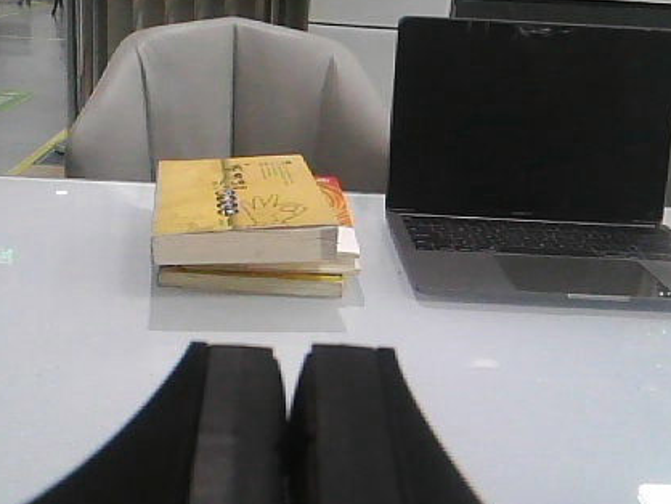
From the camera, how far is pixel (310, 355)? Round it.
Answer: 11 centimetres
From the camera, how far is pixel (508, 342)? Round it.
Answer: 60 centimetres
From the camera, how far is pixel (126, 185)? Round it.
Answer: 91 centimetres
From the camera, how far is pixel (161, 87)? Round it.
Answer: 114 centimetres
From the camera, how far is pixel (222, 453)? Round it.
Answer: 9 centimetres
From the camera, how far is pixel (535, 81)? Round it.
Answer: 83 centimetres
